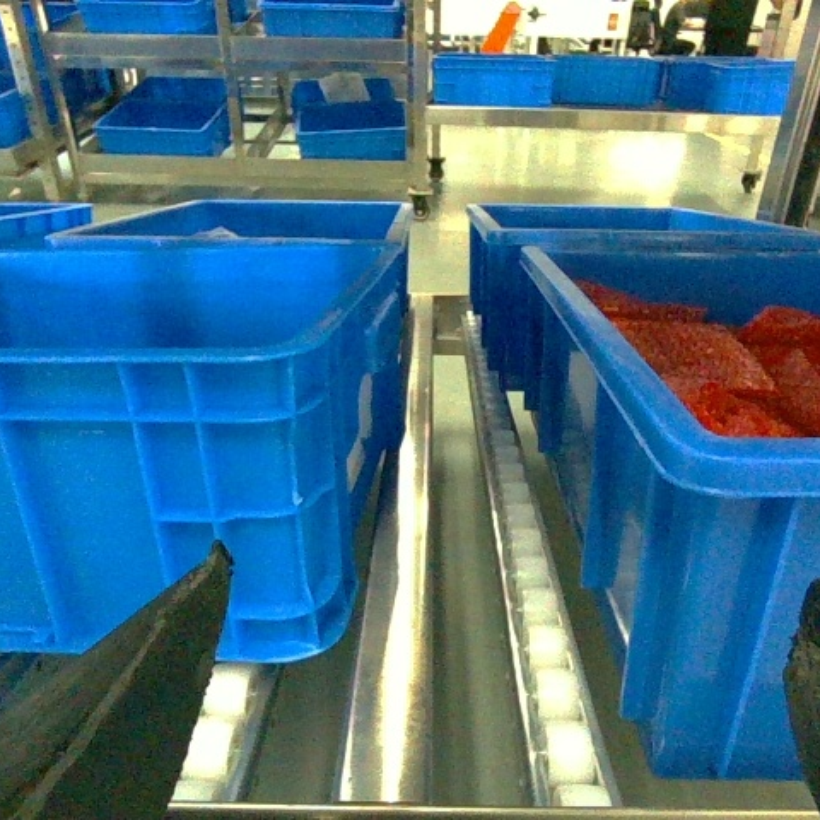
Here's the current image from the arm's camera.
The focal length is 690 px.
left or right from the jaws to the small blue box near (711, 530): right
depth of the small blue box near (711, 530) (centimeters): 24.8
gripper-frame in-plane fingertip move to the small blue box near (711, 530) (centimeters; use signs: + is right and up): [9.0, -8.8]
